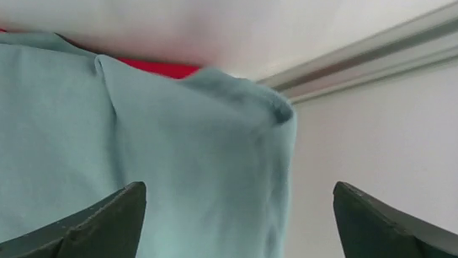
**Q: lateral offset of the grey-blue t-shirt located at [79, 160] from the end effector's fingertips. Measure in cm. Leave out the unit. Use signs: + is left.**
+11.3

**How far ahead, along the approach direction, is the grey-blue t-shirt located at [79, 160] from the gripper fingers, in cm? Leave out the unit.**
6.1

